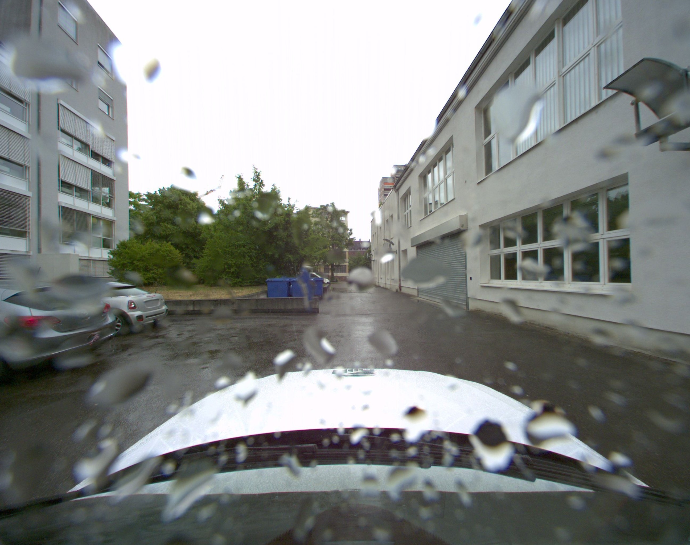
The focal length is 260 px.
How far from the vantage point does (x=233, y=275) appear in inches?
680

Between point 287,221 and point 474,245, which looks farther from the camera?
point 287,221

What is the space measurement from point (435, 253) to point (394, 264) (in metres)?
9.00

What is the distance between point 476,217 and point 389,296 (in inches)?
360

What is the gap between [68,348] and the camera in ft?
14.0

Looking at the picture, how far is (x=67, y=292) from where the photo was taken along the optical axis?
13.7 feet

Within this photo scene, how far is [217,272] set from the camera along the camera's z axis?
17.3 metres

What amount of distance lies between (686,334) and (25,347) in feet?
31.9

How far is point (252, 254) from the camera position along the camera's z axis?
56.5 feet

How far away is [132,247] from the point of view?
54.6 feet

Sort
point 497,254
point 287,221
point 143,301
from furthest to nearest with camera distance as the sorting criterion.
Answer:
point 287,221, point 497,254, point 143,301

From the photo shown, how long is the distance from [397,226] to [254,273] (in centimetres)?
1172

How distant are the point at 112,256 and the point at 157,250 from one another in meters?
5.84

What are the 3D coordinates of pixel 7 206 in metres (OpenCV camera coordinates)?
(-16.93, -3.16, 12.77)

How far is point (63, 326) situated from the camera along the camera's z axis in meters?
4.18

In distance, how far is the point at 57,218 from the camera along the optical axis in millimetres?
15354

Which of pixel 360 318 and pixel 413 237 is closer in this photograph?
pixel 360 318

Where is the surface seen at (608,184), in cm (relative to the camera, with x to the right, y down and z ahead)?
(519, -170, 517)

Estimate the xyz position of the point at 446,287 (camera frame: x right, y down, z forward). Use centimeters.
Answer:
(452, 77, 1204)

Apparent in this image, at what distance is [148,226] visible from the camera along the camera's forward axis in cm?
2785

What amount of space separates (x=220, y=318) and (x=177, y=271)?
1278cm

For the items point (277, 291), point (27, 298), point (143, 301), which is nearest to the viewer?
point (27, 298)
